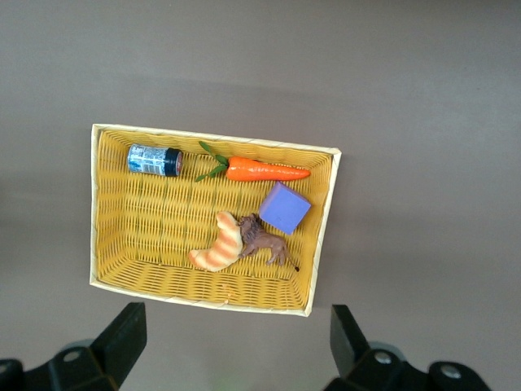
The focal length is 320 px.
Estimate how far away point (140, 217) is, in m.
0.578
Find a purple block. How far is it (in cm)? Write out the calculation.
Pixel: (285, 208)
Endpoints: (273, 225), (295, 191)
Span in the image = √((295 - 273)² + (225 - 191)²) = 40 px
True span ≈ 6.5 cm
Depth = focal length · true span / span in the image = 320 · 6.5 / 40 = 52.0 cm
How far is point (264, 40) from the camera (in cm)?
52.2
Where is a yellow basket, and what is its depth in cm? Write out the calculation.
Pixel: (151, 219)
Endpoints: (91, 208), (323, 233)
Span in the image = √((323 - 91)² + (233 - 208)²) = 233 px
True span ≈ 38.3 cm
Depth = focal length · true span / span in the image = 320 · 38.3 / 233 = 52.6 cm
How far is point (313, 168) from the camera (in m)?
0.542
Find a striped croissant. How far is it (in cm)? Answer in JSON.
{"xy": [216, 258], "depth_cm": 55.9}
